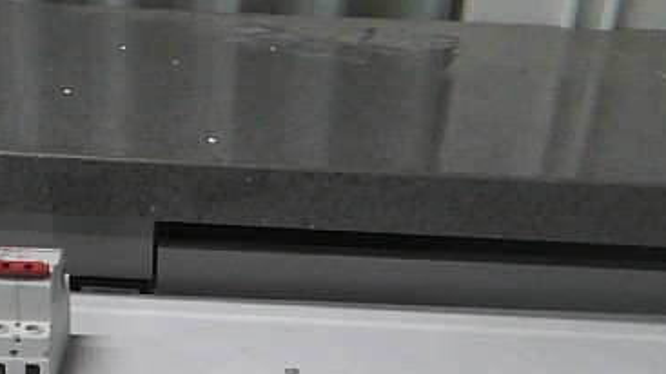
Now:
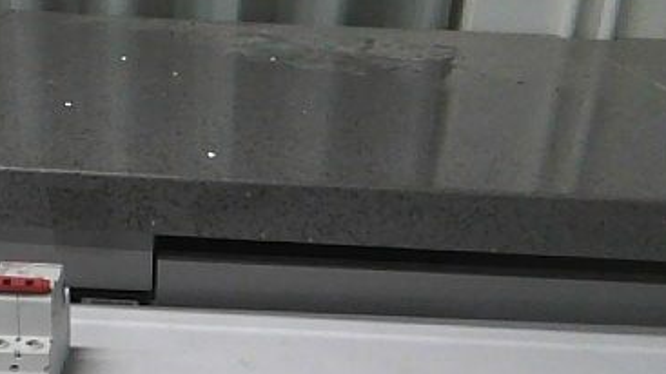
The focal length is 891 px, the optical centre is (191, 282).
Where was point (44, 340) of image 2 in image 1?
[44, 325]
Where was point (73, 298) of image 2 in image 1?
[73, 286]
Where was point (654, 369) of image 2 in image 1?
[659, 355]
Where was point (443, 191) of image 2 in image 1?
[446, 176]
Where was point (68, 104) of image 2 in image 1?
[67, 91]
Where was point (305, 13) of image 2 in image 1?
[306, 4]
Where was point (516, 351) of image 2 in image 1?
[519, 338]
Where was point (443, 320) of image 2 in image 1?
[446, 307]
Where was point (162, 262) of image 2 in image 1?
[163, 249]
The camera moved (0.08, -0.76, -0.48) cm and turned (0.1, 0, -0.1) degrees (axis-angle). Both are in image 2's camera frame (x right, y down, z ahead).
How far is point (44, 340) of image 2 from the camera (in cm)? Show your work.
In image 1: (44, 325)
Lens distortion: small
Corrected for the turn = (44, 325) rotated by (-0.1, 0, 0.1) degrees = (44, 326)
Parallax in y = 326 - 340 = -14 px
Pixels from centre = 326 - 282 = 44 px
Depth = (focal length * move down - pixels from centre * move ahead) / parallax = (891 * (-0.76) - 44 * (-0.48)) / (-14) = (-677.16 - (-21.12)) / (-14) = -656.04 / (-14) = 46.9 cm
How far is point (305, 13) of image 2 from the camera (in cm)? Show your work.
In image 1: (306, 4)
Lens distortion: small
Corrected for the turn = (306, 4) rotated by (-0.1, 0, 0.1) degrees = (306, 6)
Parallax in y = 6 - 13 = -7 px, too small to triangulate
Depth by eye ~ 112.5 cm
